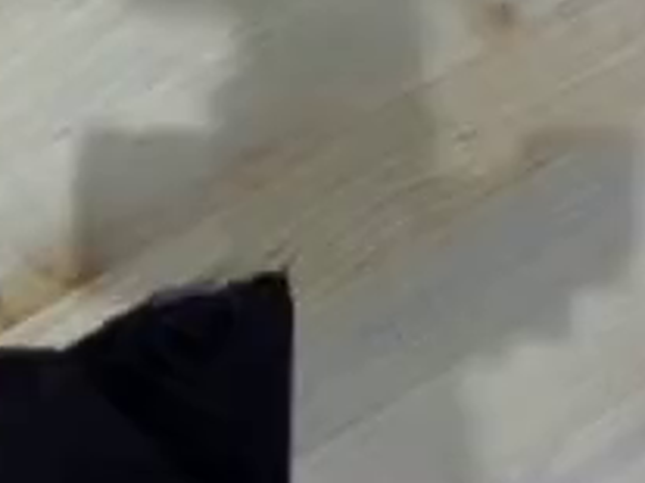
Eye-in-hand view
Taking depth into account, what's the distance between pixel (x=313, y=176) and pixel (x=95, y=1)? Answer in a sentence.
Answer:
Measured point to point, pixel (x=313, y=176) and pixel (x=95, y=1) are 3.7 inches apart.
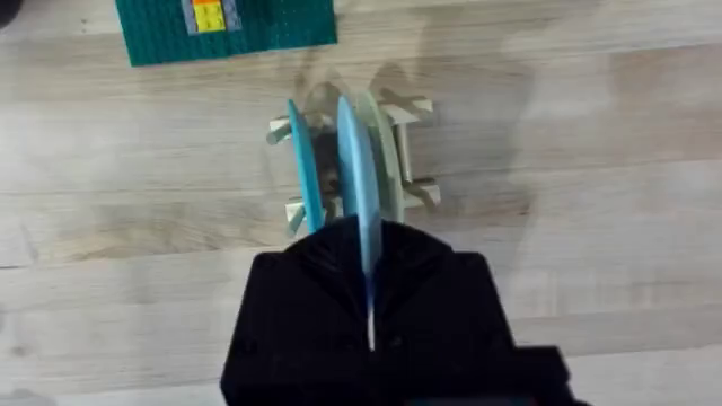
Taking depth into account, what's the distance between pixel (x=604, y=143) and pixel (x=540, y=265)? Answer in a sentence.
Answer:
Measured point to point, pixel (x=604, y=143) and pixel (x=540, y=265) are 4.6 inches apart.
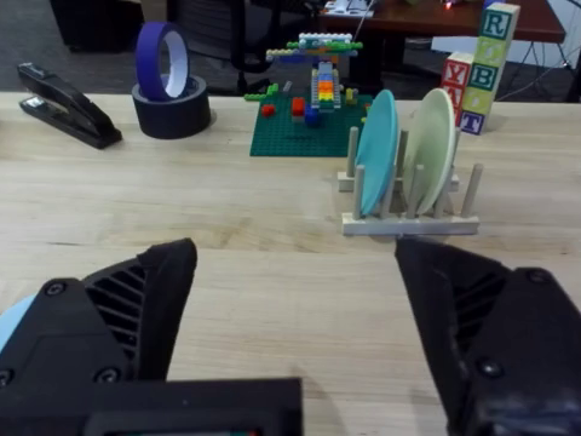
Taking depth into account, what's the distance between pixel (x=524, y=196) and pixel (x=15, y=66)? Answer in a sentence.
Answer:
Measured point to point, pixel (x=524, y=196) and pixel (x=15, y=66) are 139.1 inches apart.
